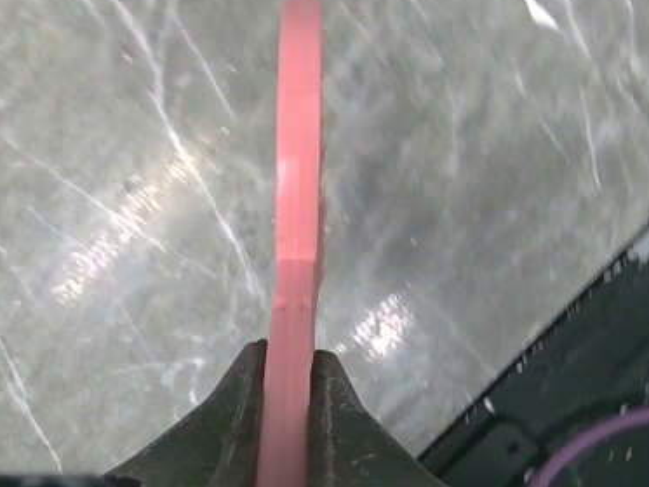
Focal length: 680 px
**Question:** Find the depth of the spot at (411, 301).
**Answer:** 34.7 centimeters or so.

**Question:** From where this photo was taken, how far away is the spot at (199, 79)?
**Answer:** The spot at (199, 79) sits about 33.5 centimeters away.

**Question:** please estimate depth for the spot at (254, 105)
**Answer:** Approximately 33.7 centimeters.

